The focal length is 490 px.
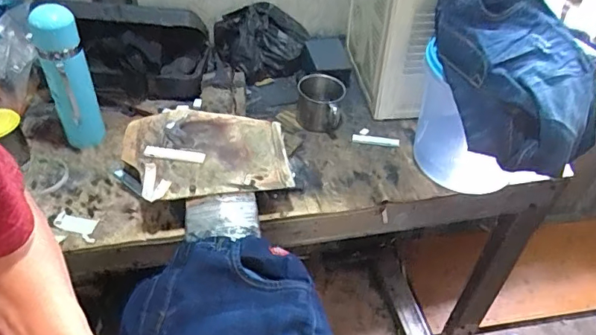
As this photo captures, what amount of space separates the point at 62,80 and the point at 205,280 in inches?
15.85

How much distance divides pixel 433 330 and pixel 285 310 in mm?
1066

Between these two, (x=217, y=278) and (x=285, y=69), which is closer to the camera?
(x=217, y=278)

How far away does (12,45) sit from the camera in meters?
0.850

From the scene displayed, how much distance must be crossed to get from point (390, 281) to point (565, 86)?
1.021m

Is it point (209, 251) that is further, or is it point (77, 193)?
point (77, 193)

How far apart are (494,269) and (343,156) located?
49.6cm

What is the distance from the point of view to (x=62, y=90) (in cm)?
74.7

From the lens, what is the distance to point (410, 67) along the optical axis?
2.719 feet

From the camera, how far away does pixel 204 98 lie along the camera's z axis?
2.837 feet

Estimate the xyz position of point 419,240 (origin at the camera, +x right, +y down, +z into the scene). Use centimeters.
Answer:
(37.9, 22.9, 152.2)

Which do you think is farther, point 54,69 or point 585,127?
point 54,69

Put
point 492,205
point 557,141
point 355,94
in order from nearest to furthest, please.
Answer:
1. point 557,141
2. point 492,205
3. point 355,94

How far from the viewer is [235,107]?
0.846 metres

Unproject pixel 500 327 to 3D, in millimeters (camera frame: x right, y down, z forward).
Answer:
(626, 497, 1513)

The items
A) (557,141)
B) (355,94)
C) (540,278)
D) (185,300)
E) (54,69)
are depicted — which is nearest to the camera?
(185,300)

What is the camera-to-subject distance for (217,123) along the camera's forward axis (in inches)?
30.13

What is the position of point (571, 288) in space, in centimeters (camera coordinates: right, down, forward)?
(92.1, 40.8, 164.9)

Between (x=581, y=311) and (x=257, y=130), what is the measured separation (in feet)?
4.623

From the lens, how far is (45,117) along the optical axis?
0.855m

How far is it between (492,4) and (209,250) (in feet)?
1.659

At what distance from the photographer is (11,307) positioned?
1.165ft

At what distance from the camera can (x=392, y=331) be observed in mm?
1471
